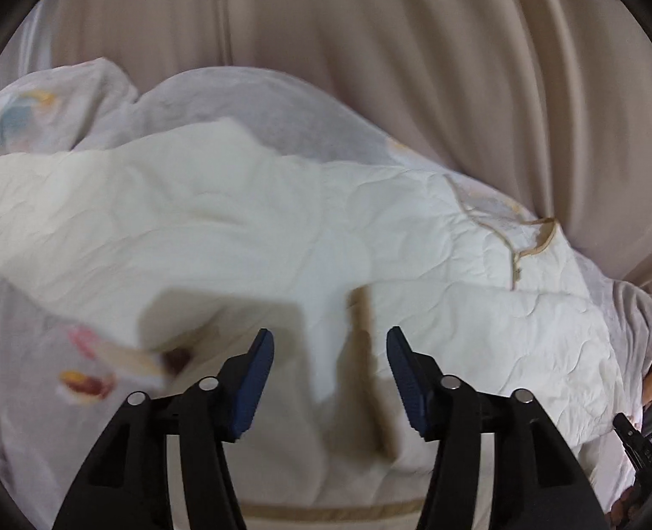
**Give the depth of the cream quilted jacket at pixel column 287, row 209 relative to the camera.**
205 millimeters

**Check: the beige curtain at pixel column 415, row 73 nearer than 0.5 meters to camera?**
Yes

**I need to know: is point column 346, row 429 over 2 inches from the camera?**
Yes

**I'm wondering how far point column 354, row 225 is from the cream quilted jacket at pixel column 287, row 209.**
58 millimeters

